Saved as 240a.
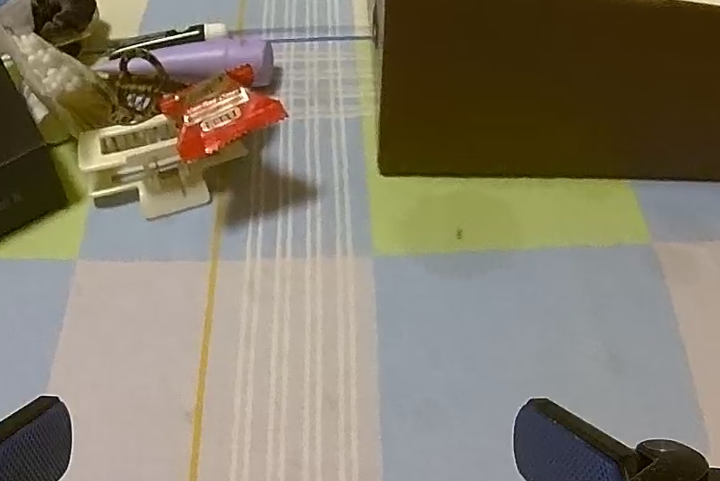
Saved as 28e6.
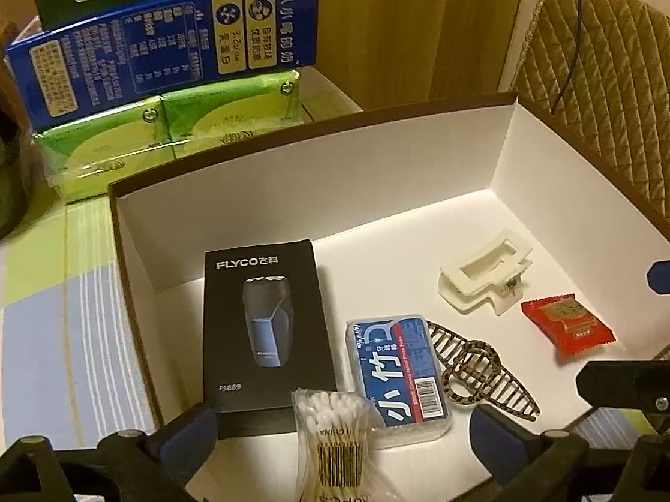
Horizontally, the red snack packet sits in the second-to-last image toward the left.
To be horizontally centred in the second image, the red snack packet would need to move left.
